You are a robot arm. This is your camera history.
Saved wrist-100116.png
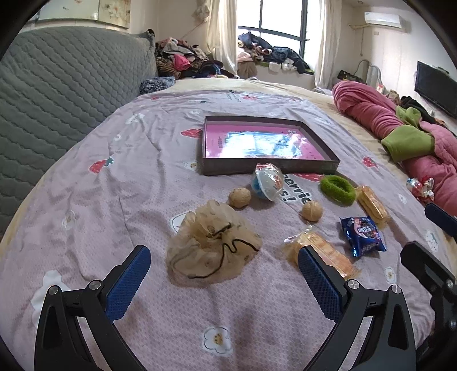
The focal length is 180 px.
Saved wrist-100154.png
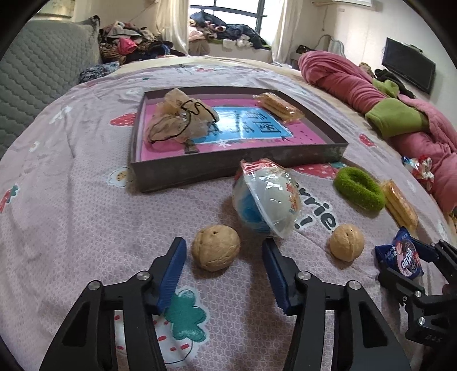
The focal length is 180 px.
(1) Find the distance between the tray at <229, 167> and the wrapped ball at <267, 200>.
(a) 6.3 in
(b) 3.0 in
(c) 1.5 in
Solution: b
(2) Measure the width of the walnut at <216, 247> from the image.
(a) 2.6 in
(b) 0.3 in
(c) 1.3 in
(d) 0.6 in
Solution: c
